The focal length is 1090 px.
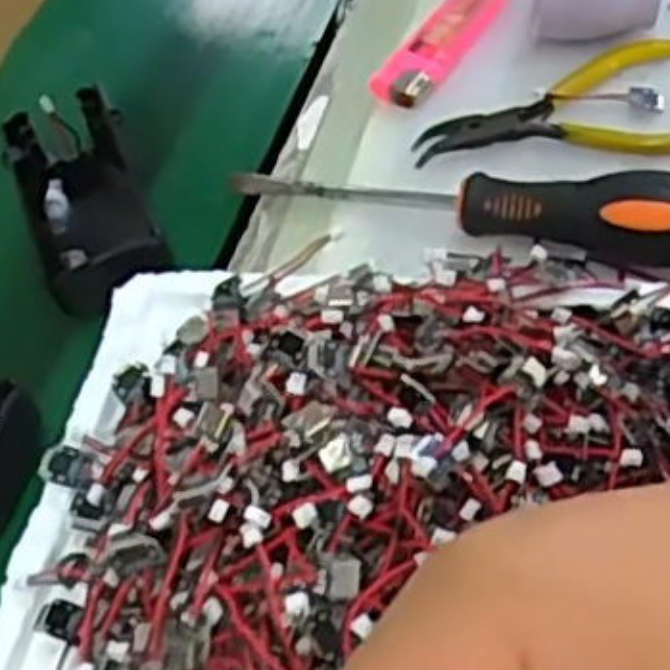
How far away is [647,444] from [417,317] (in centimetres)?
7.7

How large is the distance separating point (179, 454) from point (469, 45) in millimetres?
229

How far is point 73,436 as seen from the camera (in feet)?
1.18

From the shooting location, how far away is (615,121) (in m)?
0.41

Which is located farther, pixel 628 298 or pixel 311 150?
pixel 311 150

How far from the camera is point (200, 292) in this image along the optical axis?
0.38 m

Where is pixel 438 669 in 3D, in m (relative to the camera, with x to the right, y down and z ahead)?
(0.016, 0.049, 0.169)

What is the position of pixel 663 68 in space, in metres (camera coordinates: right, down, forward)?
(0.134, -0.109, 0.424)

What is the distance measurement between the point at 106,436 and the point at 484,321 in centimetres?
12.5

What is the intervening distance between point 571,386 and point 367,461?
6.8 centimetres

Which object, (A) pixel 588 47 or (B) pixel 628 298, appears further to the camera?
(A) pixel 588 47

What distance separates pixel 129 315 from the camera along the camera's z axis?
386 millimetres

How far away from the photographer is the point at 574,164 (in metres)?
0.41

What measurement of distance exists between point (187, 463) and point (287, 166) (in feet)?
0.57

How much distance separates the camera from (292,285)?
1.221ft

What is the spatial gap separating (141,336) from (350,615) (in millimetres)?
144

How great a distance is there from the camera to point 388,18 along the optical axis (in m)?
0.48

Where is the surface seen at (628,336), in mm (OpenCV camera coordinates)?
(92, 1, 333)

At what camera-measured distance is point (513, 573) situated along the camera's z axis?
0.562 feet

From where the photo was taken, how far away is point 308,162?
439mm
